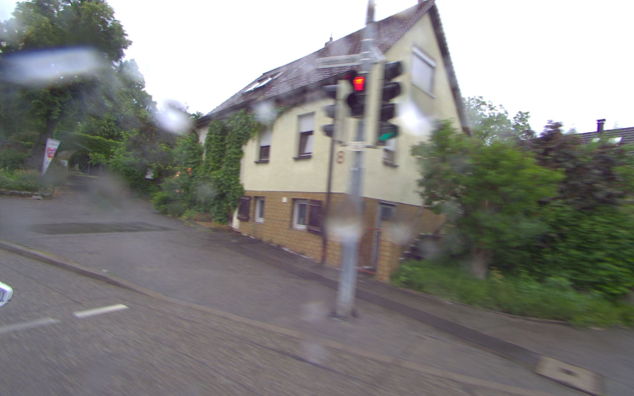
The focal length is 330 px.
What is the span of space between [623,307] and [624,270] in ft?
2.21

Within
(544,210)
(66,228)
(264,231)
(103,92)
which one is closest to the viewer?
(544,210)

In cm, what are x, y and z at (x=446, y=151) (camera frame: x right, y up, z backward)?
(266, 111, -677)

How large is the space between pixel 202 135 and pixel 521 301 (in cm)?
1285

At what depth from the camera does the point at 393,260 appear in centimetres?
704

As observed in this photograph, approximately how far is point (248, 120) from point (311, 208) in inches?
170

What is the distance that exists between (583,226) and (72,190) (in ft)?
75.7

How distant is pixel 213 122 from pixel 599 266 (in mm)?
12197

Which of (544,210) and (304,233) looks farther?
(304,233)

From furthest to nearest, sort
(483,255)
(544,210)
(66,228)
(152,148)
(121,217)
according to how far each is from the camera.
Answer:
(152,148), (121,217), (66,228), (483,255), (544,210)

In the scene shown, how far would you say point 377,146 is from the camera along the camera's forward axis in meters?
4.34

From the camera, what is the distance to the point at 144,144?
1760 centimetres

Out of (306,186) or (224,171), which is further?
(224,171)

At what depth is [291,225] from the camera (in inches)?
365

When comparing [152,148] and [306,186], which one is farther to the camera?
[152,148]

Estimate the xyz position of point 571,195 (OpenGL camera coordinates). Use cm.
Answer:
(578, 26, -745)

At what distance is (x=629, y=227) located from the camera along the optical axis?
6.44m

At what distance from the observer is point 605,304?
6.29 metres

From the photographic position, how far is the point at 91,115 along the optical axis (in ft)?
66.9

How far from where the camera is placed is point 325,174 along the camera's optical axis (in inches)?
326

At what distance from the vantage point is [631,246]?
6382mm

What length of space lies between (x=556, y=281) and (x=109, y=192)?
23.2 metres

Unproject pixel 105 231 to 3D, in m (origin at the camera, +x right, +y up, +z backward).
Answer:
(-5.25, -0.59, -8.02)
